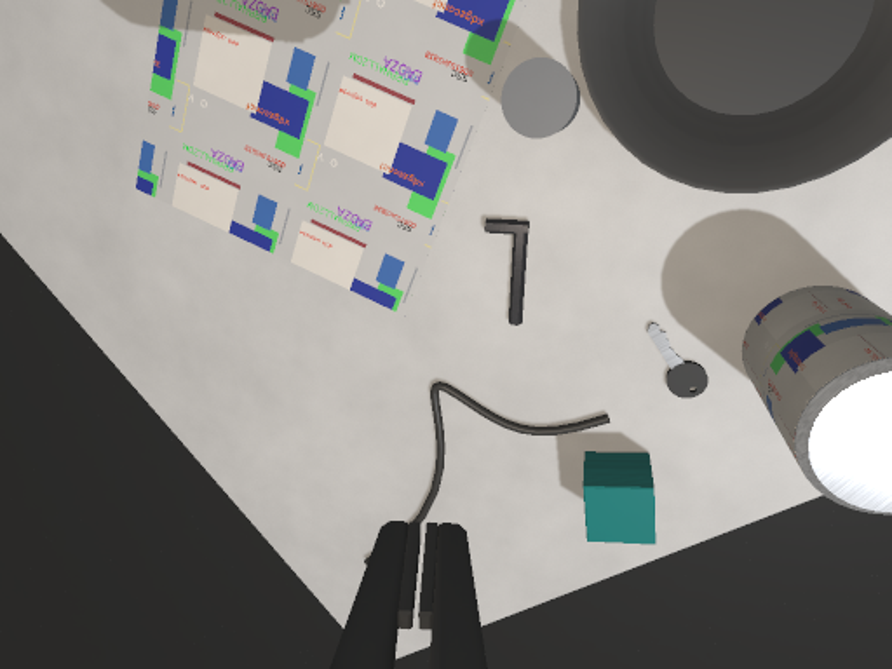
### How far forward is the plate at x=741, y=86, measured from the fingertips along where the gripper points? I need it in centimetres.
approximately 24.7 cm

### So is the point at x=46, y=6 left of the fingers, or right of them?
left

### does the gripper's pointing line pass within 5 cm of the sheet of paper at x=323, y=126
no

